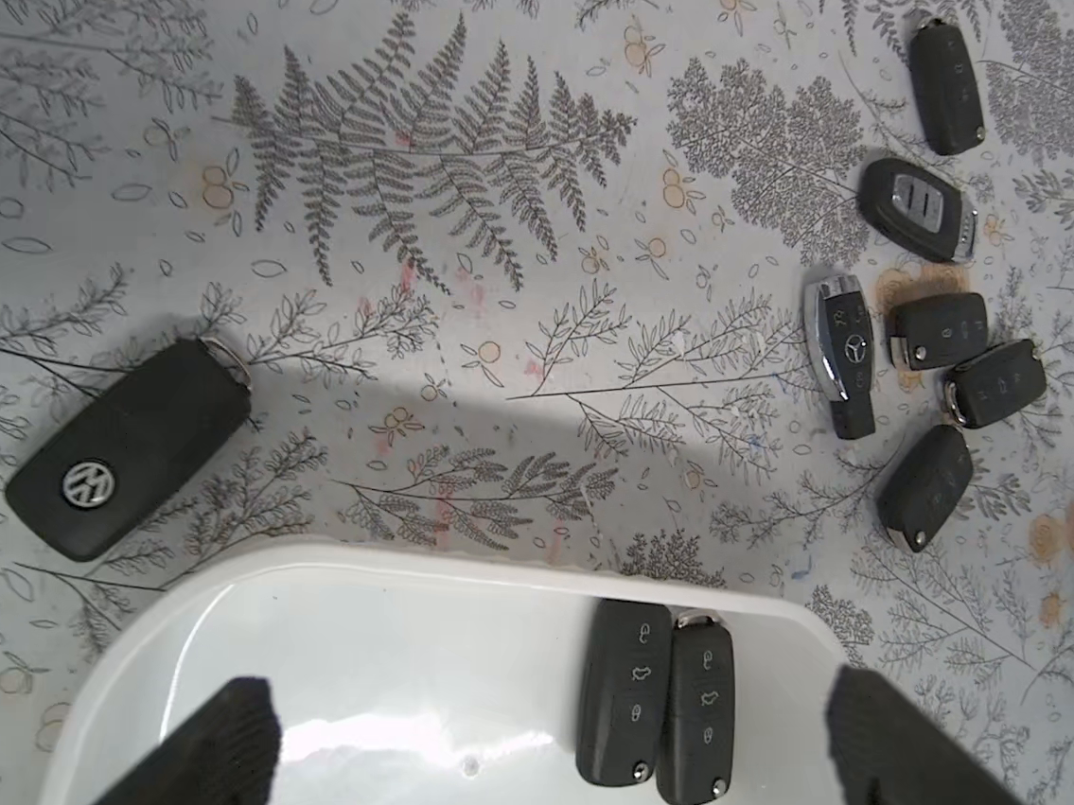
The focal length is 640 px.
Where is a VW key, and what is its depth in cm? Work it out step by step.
Position in the image: (130, 451)
Edge pixels: (94, 399), (177, 491)
Apparent size = √((177 − 94)² + (491 − 399)²) = 124 px
Real size ≈ 3.5 cm
Distance from the camera = focal length × real size ÷ apparent size = 640 × 3.5 ÷ 124 = 18.1 cm
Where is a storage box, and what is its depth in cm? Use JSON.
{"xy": [390, 681], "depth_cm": 22.5}
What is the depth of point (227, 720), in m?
0.083
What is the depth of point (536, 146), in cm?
26.1
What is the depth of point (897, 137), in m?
0.345
